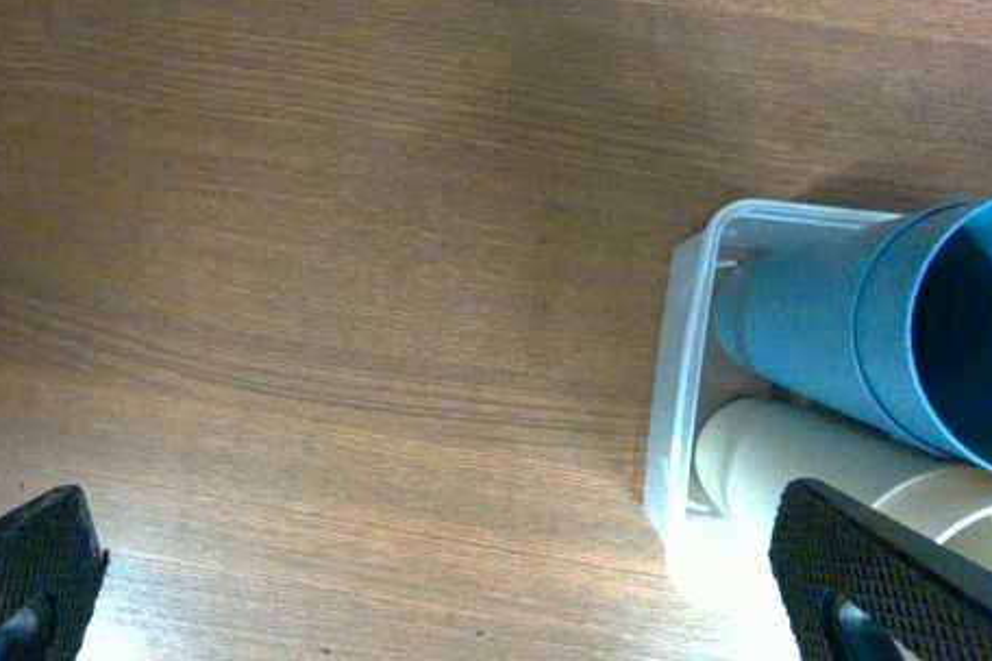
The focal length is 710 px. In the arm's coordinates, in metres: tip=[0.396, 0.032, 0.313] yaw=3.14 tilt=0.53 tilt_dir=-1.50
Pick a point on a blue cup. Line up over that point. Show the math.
Blue cup: pixel (947, 322)
Where the gripper would land: (463, 370)
Offset right in the picture ≈ 0.197 m
Offset up in the picture ≈ 0.028 m
Picture right, in the arm's axes = (cos(yaw), sin(yaw)) = (cos(3.14), sin(3.14)) = (-1.000, 0.002)
Picture up, in the arm's axes = (-sin(yaw), cos(yaw)) = (-0.002, -1.000)
Move = offset right × picture right + offset up × picture up = 0.197 × (-1.000, 0.002) + 0.028 × (-0.002, -1.000) = (-0.197, -0.028) m
Target = tip + move = (0.396, 0.032) + (-0.197, -0.028) = (0.199, 0.004) m
Distance to move = √((-0.197)² + (-0.028)²) = 0.199 m
Lined up before moving (within 0.02 m)? 0.199 ≥ 0.02, so no
